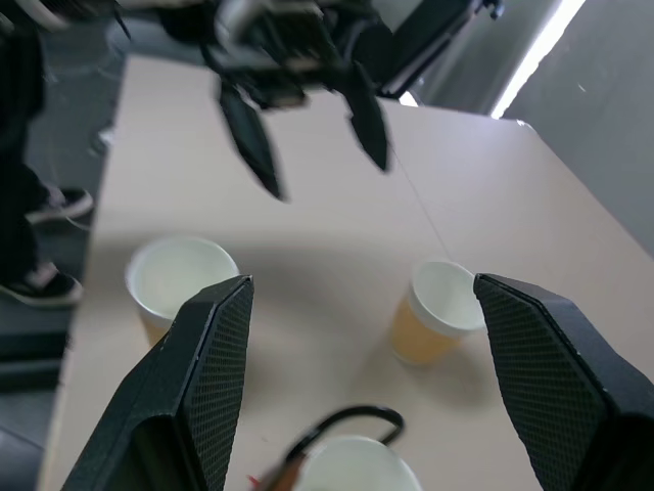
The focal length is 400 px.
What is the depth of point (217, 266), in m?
0.304
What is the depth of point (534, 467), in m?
0.076
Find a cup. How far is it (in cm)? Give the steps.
Pixel: (421, 326)
Opposite edges: (421, 264), (443, 353)
Apparent span = sqrt((443 - 421)**2 + (353 - 264)**2) = 92 px
Physical span ~ 8.2 cm
Distance from the camera = focal length * physical span / apparent span = 400 * 8.2 / 92 = 35.7 cm
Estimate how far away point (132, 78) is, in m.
0.570
